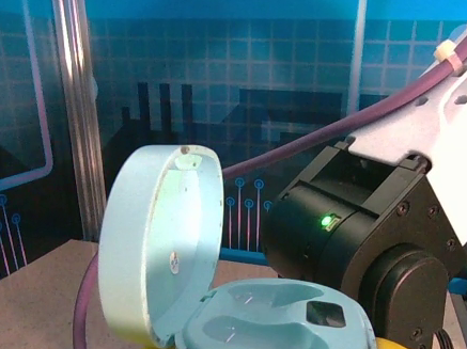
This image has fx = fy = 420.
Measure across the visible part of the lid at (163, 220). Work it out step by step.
Real size ≈ 3.6 cm
Opposite edges: (145, 344), (174, 146)
Apparent size = √((174 - 145)² + (344 - 146)²) = 200 px
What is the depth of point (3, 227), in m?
0.662
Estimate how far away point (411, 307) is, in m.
0.160
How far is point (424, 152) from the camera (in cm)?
16.8
